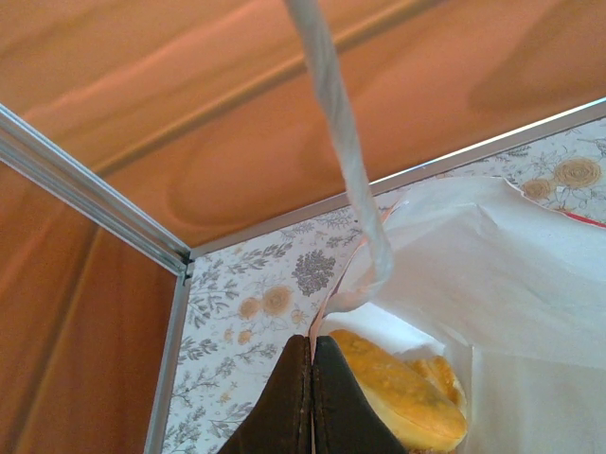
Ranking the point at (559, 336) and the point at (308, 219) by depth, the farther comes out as the point at (308, 219).
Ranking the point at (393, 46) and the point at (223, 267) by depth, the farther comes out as the point at (223, 267).
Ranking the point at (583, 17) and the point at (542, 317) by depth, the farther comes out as the point at (583, 17).
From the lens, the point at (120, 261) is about 54.1 centimeters away.
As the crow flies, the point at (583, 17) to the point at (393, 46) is 18.7 centimeters.
